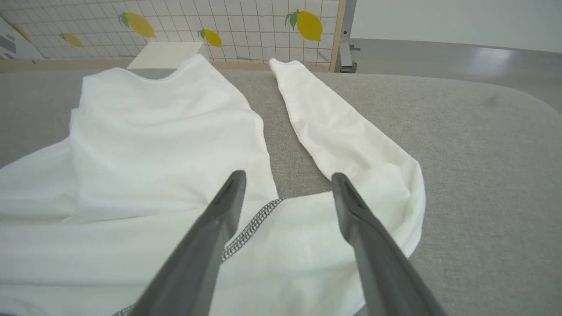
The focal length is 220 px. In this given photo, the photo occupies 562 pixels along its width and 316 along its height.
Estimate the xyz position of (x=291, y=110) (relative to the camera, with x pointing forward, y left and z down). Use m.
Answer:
(0.229, -0.012, -0.049)

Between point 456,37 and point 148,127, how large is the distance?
1111 mm

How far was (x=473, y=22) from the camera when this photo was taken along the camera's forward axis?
761 mm

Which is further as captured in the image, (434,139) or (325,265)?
(434,139)

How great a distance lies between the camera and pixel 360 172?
18.0 centimetres

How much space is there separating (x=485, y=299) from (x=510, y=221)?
0.070m

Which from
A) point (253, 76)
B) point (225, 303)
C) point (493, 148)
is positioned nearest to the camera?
point (225, 303)

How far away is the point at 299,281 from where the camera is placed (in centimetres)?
13.9

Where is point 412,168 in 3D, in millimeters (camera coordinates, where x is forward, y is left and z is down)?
(174, -107, 10)

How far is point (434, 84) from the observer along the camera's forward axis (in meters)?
0.271

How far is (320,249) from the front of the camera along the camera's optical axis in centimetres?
14.1

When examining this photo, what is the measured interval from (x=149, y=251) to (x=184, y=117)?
0.122m

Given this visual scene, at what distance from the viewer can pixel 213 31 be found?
0.737 m

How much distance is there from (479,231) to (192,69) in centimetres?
32.3

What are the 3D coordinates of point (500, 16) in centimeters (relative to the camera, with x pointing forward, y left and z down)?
(72.6, -79.7, -51.1)

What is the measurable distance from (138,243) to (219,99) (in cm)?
15.8

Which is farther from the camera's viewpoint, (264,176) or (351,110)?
(351,110)

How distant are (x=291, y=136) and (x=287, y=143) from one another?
0.010 m

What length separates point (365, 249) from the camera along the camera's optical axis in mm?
70

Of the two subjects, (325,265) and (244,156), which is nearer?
(325,265)

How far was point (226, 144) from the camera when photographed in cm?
20.2

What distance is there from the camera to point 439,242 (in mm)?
148

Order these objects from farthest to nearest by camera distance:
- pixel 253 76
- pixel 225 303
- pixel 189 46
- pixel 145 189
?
pixel 189 46 → pixel 253 76 → pixel 145 189 → pixel 225 303
